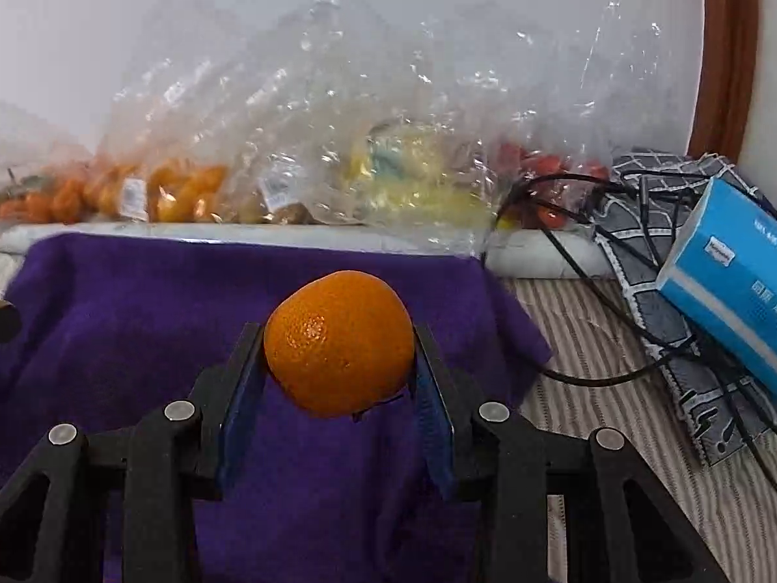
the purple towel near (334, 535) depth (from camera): 13 cm
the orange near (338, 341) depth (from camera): 10 cm
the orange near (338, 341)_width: 4 cm
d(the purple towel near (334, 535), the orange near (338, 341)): 11 cm
